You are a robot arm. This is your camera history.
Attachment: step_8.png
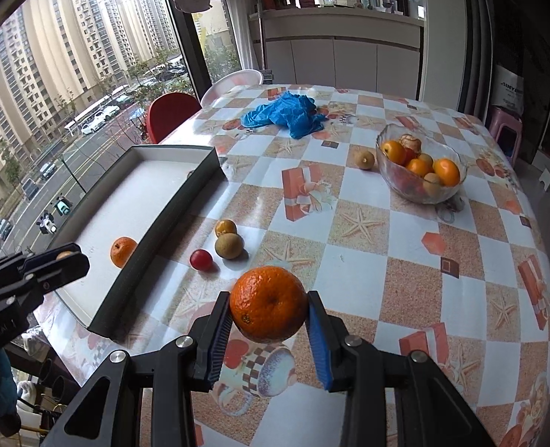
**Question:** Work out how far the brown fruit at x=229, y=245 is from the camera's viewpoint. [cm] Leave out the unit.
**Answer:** 21.0

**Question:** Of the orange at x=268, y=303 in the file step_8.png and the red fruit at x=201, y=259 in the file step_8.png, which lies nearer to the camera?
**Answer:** orange

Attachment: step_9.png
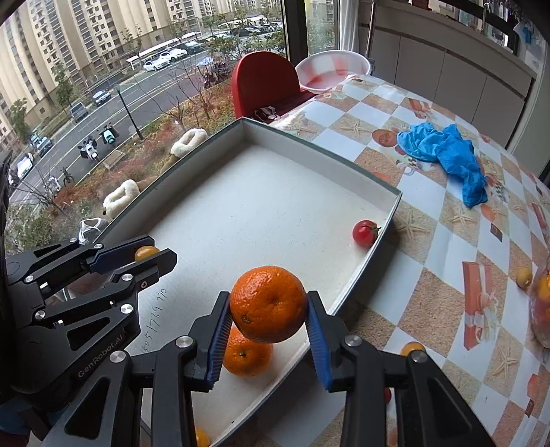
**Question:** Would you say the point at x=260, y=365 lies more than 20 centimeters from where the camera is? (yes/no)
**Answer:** no

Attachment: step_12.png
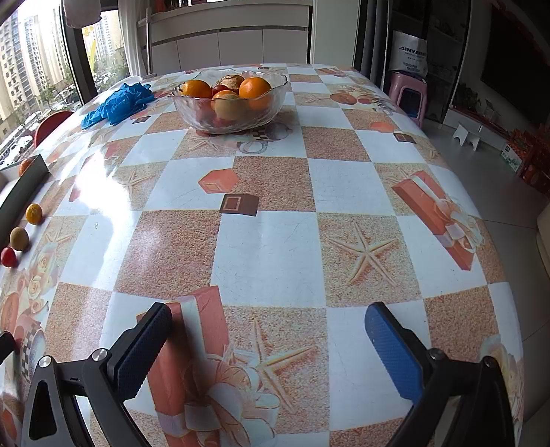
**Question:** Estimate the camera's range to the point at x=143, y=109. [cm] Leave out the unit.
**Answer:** 29.8

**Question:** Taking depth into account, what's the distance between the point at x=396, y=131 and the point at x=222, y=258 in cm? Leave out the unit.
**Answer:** 24.4

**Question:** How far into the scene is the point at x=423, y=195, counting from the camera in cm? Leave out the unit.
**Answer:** 16.3

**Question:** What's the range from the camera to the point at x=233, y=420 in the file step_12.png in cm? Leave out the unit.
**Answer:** 7.4

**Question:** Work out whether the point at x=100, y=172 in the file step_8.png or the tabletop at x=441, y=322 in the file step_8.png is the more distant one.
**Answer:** point at x=100, y=172 in the file step_8.png

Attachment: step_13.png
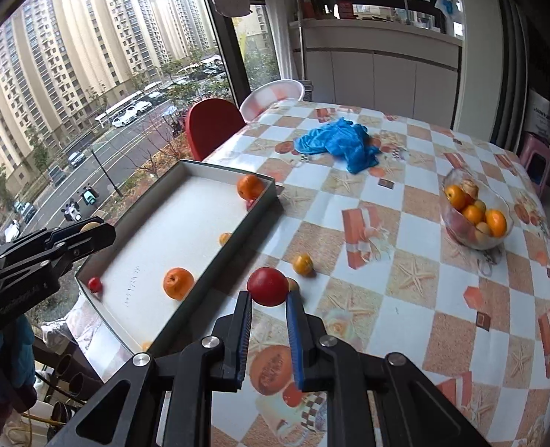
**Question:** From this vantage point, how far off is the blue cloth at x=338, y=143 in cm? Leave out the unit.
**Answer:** 37.4

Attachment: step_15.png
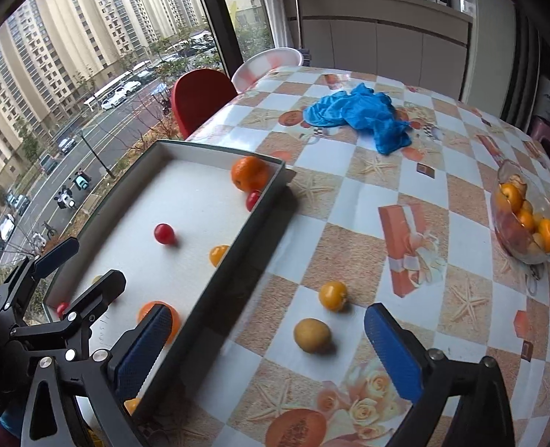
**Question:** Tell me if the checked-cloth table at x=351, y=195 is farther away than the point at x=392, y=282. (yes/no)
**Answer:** yes

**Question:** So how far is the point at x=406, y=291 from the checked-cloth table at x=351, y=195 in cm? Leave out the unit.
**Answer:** 11.0

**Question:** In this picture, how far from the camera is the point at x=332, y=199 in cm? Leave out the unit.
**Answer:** 22.6

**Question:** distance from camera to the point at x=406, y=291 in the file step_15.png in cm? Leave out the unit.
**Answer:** 16.0

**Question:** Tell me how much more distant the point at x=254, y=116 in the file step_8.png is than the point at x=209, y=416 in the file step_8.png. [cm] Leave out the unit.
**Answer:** 28.6

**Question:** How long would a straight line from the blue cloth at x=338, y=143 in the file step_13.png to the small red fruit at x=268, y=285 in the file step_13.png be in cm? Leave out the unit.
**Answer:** 33.3

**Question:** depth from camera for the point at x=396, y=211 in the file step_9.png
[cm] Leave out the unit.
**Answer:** 22.2

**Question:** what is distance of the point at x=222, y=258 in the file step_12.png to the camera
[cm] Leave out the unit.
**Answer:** 12.9

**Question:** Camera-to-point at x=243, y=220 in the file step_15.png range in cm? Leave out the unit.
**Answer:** 22.5

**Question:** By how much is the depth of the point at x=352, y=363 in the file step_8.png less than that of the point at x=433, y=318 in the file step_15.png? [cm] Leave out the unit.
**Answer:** 7.5

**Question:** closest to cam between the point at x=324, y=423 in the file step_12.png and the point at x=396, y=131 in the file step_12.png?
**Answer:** point at x=324, y=423 in the file step_12.png

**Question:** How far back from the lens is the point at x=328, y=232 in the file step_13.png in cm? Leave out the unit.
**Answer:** 28.2

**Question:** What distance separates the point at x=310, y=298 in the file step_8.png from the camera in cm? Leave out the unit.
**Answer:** 10.8

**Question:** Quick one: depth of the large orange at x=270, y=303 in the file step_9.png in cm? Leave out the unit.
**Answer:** 9.5

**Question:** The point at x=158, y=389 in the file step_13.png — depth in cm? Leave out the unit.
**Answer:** 5.7

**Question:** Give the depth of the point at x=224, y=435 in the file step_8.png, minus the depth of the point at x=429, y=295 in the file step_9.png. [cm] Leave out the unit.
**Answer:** -5.0

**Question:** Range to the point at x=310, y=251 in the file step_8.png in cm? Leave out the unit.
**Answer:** 21.8

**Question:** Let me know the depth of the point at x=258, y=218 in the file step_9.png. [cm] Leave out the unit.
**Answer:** 22.0

